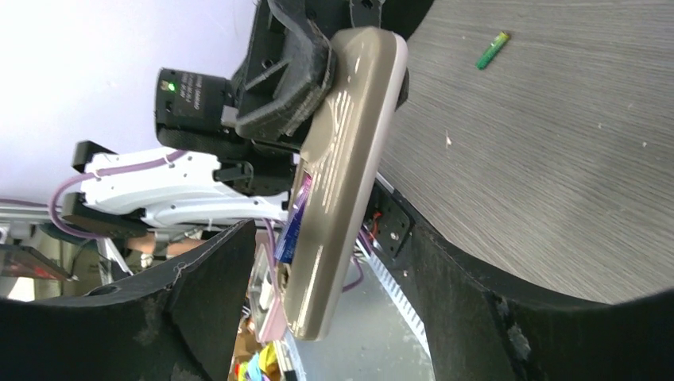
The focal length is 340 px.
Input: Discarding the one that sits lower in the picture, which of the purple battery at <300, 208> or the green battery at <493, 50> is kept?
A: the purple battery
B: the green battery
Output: B
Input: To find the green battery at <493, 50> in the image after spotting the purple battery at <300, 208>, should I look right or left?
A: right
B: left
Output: A
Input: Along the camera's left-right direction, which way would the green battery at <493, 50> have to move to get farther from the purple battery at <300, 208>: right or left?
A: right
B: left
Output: A
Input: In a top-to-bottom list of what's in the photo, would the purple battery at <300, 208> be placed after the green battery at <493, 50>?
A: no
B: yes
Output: B
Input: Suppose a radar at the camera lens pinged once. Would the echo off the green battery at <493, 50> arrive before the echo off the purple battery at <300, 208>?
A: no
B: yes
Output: A
